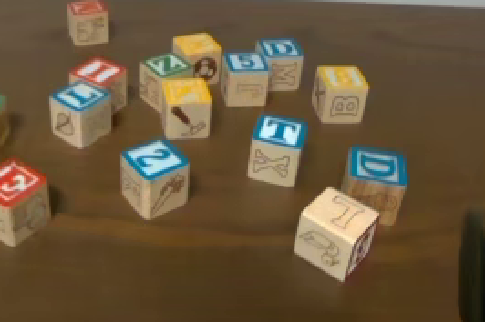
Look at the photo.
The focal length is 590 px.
1. Which side of the image should the red-lettered cube located at x=10, y=190 move toward to become horizontally centred?
right
2. width of the blue-lettered cube located at x=155, y=168 more than 2 cm? Yes or no?
yes
3. The red-lettered cube located at x=10, y=190 is the destination. Which way should the blue-lettered cube located at x=155, y=168 be pushed: left or right?
left
